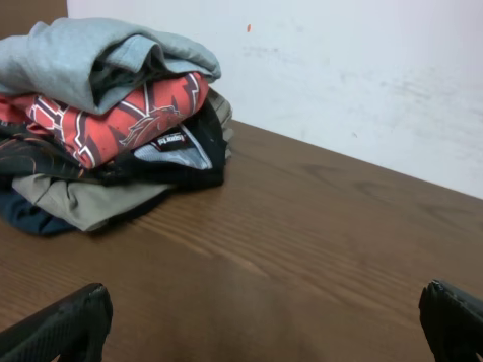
Relative to the end effector, the cloth seen at 83,60 falls on the left.
To line the gripper up with the cloth seen at 83,60 in its own frame, it must move 2 in up.
